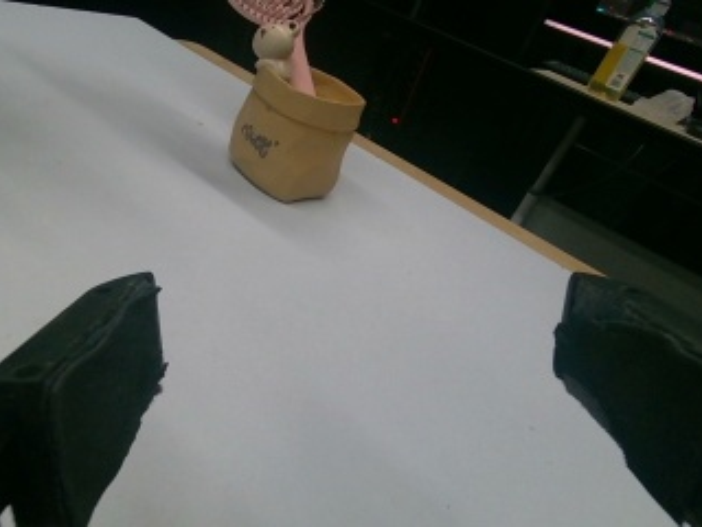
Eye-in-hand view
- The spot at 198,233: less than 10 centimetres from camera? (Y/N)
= N
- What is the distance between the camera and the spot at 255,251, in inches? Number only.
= 10.7
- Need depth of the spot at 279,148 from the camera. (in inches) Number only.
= 12.3
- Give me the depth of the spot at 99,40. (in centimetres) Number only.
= 48.8
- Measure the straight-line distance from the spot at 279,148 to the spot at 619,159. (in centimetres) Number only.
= 153.5
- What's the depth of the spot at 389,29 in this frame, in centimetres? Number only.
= 120.6
